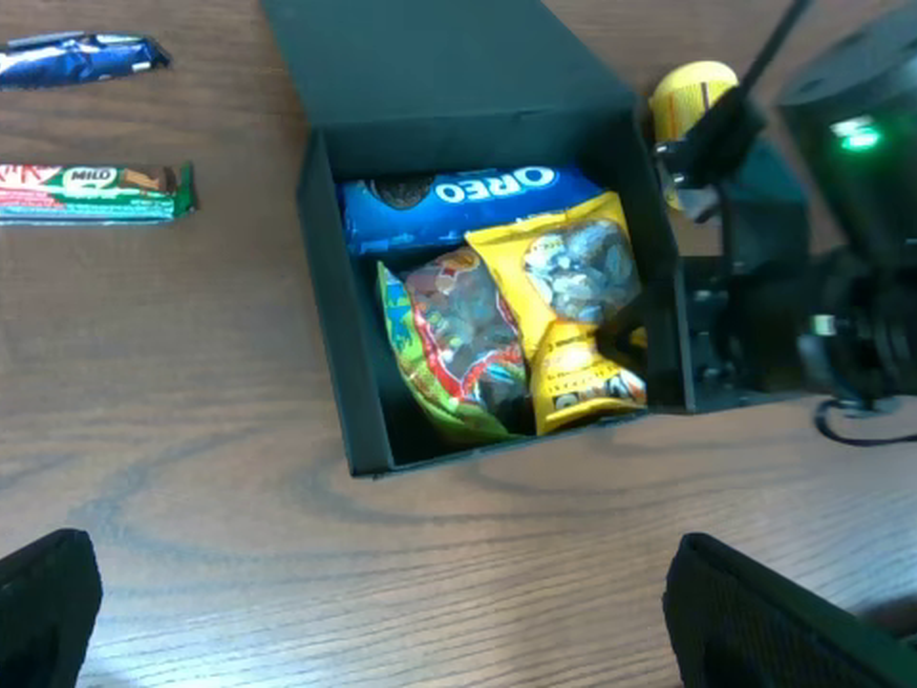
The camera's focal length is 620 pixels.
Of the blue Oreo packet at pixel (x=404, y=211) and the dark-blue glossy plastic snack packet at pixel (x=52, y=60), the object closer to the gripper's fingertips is the blue Oreo packet.
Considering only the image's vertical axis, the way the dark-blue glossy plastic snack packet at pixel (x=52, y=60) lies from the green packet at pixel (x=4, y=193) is up.
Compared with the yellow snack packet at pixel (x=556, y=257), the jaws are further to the left in the image.
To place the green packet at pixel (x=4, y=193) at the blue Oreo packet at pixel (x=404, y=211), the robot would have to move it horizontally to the right in the image.
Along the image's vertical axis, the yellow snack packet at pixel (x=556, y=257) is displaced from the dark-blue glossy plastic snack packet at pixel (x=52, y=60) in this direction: down.
